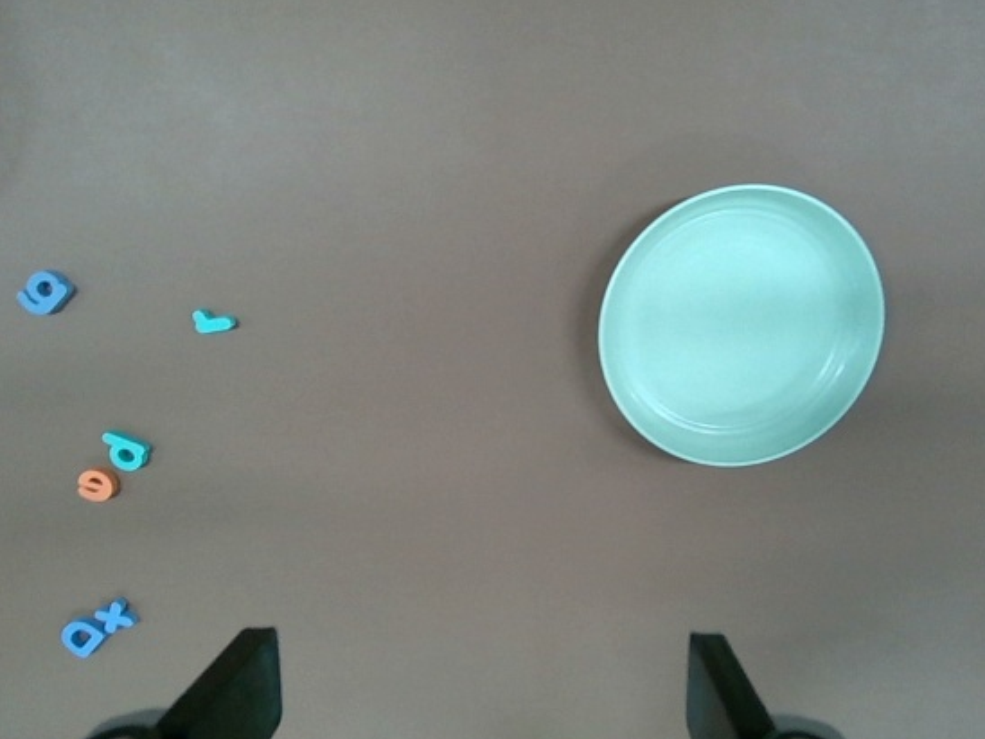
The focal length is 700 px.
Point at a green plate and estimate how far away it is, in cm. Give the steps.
Position in the image: (741, 315)
Edge pixels: (601, 325), (883, 325)
Apparent size = 883 - 601 = 282 px
Physical size ~ 19.6 cm
Depth = focal length * physical size / apparent size = 700 * 19.6 / 282 = 48.7 cm
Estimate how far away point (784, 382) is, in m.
0.513
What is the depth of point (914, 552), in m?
0.564
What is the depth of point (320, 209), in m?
0.475
